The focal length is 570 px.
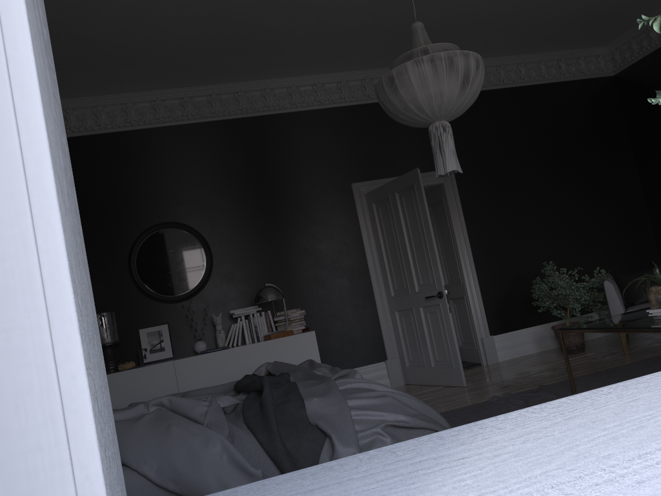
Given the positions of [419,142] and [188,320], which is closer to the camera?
[188,320]

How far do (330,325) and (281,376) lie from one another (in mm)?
3368

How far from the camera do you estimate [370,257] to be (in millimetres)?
6991

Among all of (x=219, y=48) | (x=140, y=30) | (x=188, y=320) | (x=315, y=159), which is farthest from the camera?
(x=315, y=159)

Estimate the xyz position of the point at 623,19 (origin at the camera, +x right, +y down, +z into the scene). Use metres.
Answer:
(3.70, -3.03, 7.23)

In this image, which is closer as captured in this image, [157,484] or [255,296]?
[157,484]

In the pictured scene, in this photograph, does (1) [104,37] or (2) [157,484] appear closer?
(2) [157,484]

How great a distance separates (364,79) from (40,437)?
7231mm

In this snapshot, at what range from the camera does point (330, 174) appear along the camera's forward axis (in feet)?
23.1

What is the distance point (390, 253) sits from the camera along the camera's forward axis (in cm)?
684

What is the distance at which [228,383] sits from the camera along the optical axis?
161 inches

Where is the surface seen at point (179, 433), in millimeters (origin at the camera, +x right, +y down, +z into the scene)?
(-717, 822, 2711)

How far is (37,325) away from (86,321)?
0.05m

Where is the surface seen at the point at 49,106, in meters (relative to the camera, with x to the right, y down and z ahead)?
(-0.25, -0.13, 0.50)

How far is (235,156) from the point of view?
22.3 ft

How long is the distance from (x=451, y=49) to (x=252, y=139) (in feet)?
11.3

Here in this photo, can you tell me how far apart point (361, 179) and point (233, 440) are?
15.9ft

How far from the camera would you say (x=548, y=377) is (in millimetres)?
5617

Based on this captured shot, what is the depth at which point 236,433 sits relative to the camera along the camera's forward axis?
272 cm

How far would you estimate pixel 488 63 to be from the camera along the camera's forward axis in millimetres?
7630

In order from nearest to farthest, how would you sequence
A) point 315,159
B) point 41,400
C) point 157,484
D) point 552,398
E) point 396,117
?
1. point 41,400
2. point 157,484
3. point 396,117
4. point 552,398
5. point 315,159

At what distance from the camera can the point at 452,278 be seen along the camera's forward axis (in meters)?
7.67

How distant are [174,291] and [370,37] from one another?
11.7ft
